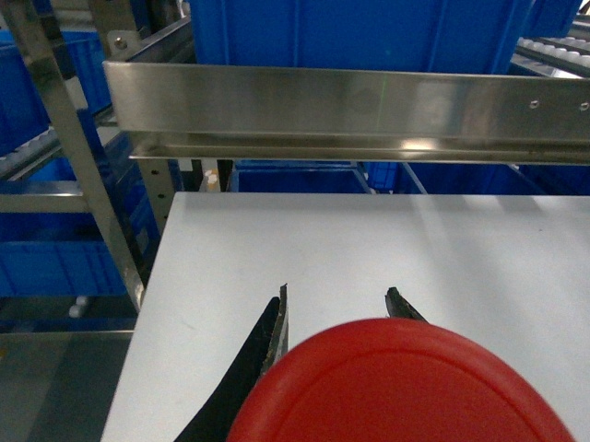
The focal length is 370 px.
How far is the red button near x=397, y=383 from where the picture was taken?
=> 0.062 m.
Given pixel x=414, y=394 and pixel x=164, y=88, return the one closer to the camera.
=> Pixel x=414, y=394.
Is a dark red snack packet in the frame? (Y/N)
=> N.
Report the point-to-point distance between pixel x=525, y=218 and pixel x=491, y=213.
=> 0.042 m.
